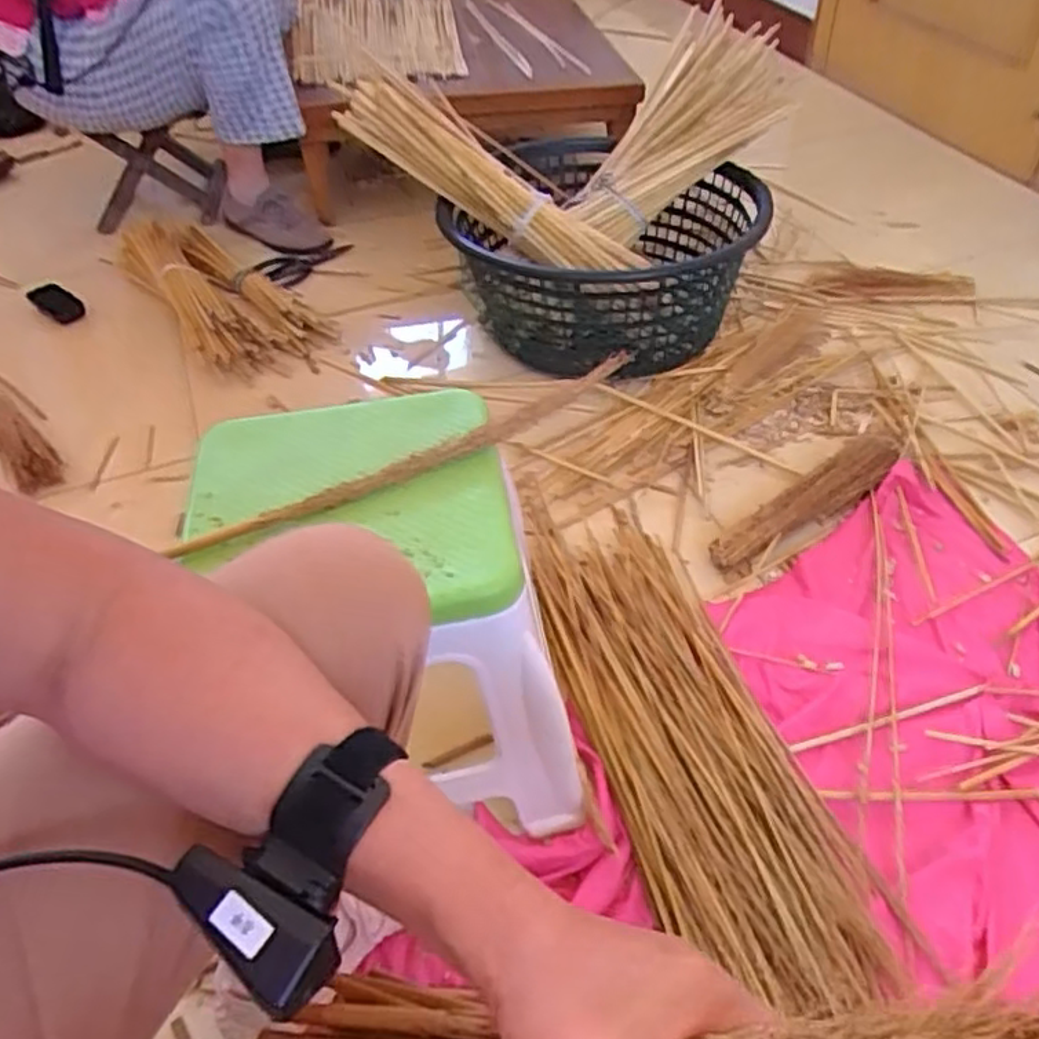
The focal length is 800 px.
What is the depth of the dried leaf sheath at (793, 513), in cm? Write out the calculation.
Edge pixels: (717, 569), (897, 442)
Physical span: about 28.7 cm
Apparent span = sqrt((897 - 717)^2 + (569 - 442)^2) = 220 px
Distance = focal length * physical span / apparent span = 800 * 28.7 / 220 = 104.4 cm
